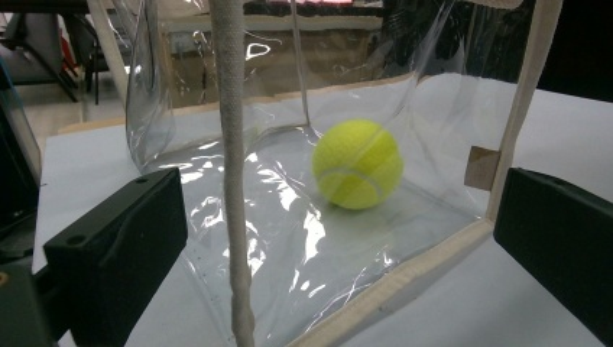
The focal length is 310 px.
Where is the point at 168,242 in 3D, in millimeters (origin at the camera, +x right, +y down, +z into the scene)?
(-36, 18, 81)

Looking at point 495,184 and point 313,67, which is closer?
point 495,184

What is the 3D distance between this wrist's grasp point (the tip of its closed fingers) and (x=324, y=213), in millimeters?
137

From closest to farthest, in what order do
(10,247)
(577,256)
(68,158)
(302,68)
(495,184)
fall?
(577,256) < (495,184) < (68,158) < (302,68) < (10,247)

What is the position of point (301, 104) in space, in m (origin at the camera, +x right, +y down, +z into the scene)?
(-0.008, -0.099, 0.451)

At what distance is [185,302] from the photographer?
0.570ft

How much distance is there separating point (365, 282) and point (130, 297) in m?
0.148

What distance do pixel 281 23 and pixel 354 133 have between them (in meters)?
0.219

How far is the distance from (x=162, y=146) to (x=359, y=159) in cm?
20.3

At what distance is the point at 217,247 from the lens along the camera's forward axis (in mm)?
207

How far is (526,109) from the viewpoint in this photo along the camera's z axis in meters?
0.195

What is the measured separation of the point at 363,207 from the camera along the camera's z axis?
252 millimetres

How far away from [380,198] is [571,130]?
357mm

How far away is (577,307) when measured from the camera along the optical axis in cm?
6.4

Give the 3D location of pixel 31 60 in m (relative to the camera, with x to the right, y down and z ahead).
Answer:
(-1.664, -0.687, 1.882)

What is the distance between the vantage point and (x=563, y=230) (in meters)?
0.065

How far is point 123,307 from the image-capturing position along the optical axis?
0.208 feet

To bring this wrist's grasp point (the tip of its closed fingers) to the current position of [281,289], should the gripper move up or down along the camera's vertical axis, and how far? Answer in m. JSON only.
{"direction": "down", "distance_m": 0.066}

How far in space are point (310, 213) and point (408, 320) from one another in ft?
0.350

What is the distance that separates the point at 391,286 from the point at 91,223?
15.8cm

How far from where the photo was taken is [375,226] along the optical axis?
23.3 centimetres

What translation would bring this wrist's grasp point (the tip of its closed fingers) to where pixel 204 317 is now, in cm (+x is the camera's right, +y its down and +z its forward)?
(-6.4, 7.4, 5.4)

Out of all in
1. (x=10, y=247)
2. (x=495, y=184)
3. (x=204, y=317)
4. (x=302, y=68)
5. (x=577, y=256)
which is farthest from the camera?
(x=10, y=247)

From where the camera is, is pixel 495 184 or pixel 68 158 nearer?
pixel 495 184

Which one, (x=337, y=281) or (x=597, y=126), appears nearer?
(x=337, y=281)

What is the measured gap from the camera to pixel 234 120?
8.6cm

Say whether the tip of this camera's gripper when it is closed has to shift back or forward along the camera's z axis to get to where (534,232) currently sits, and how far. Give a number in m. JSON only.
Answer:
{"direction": "back", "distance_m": 0.039}
